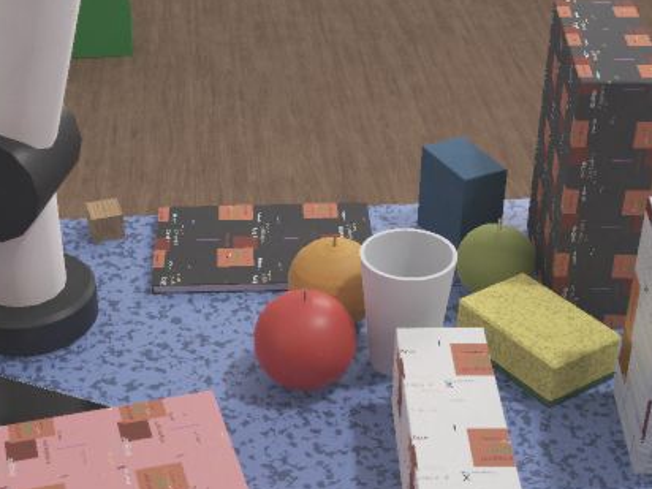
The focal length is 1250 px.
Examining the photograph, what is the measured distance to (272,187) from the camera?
272.0 centimetres

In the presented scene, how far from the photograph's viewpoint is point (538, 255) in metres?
1.095

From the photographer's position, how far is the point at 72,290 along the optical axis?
1014 millimetres

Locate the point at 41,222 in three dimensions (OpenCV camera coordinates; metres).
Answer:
(-0.221, -0.018, 0.965)

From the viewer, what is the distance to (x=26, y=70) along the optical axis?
88.0 cm

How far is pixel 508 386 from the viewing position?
973 millimetres

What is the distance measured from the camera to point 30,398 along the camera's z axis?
93.6cm

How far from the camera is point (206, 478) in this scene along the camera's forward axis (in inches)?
30.81

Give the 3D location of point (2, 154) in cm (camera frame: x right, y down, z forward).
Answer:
(-23.5, -6.6, 90.0)

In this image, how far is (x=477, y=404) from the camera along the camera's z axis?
843mm

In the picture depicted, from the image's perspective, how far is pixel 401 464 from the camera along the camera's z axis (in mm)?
881

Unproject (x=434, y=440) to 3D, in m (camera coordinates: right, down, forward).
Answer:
(0.069, 0.126, 0.811)
